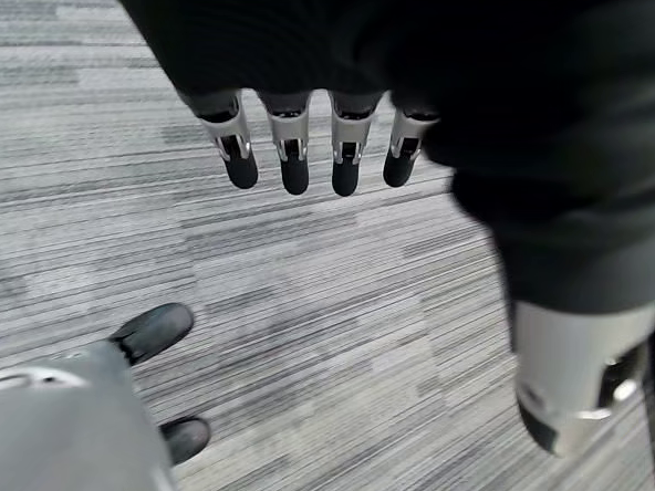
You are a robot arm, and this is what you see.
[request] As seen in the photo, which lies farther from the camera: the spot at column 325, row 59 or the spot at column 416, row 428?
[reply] the spot at column 416, row 428
